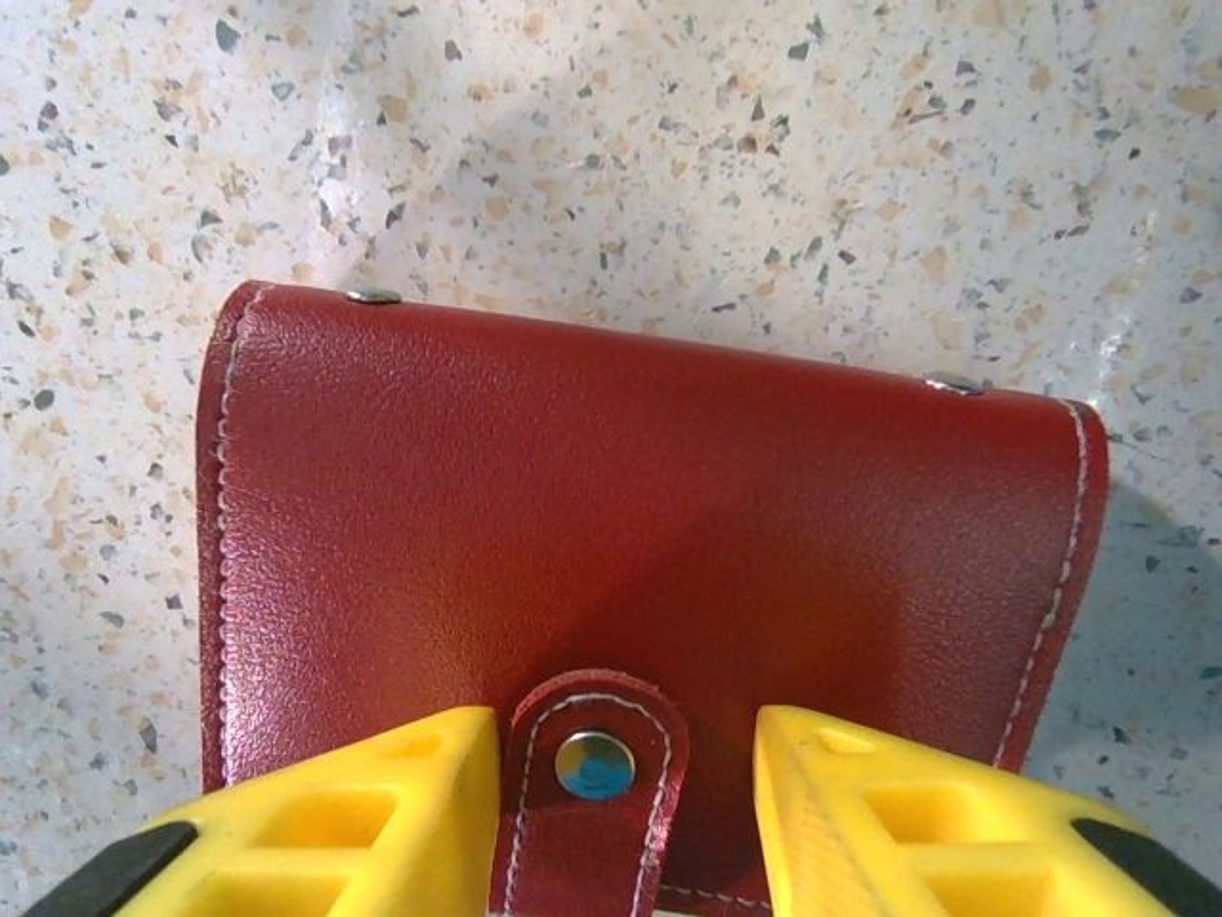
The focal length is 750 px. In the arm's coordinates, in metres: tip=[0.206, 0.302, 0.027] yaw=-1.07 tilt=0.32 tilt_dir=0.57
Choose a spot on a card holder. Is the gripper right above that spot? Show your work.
Card holder: at (631, 497)
Where the gripper would land: (624, 744)
Error right in the picture ≈ 0.002 m
Error up in the picture ≈ 0.032 m
Picture right, in the arm's axes = (cos(yaw), sin(yaw)) = (cos(-1.07), sin(-1.07)) = (0.480, -0.877)
Picture up, in the arm's axes = (-sin(yaw), cos(yaw)) = (0.877, 0.480)
Move = error right × picture right + error up × picture up = 0.002 × (0.480, -0.877) + 0.032 × (0.877, 0.480) = (0.029, 0.014) m
Goal = tip + move = (0.206, 0.302) + (0.029, 0.014) = (0.235, 0.316) m
Distance to move = √(0.029² + 0.014²) = 0.032 m
Lined up (within 0.02 m)? 0.032 ≥ 0.02, so no
